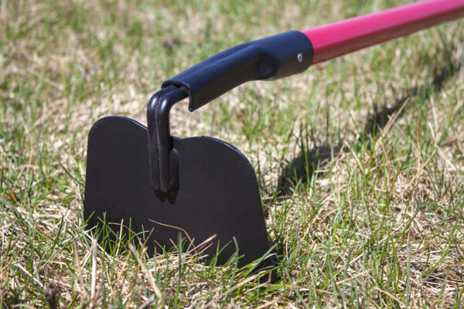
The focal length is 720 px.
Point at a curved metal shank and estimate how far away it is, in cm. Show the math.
Position in the image: (163, 139)
Edges: (162, 191), (164, 87)
Apparent size = √((164 − 162)² + (191 − 87)²) = 104 px
Physical size ≈ 8.1 cm
Depth = focal length × physical size / apparent size = 720 × 8.1 / 104 = 56.1 cm
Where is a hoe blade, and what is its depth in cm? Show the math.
Position in the image: (182, 211)
Edges: (87, 161), (264, 226)
Apparent size = √((264 − 87)² + (226 − 161)²) = 189 px
Physical size ≈ 15.4 cm
Depth = focal length × physical size / apparent size = 720 × 15.4 / 189 = 58.7 cm
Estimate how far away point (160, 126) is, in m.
0.561
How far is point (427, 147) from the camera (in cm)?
76.3
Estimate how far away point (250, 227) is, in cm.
56.8
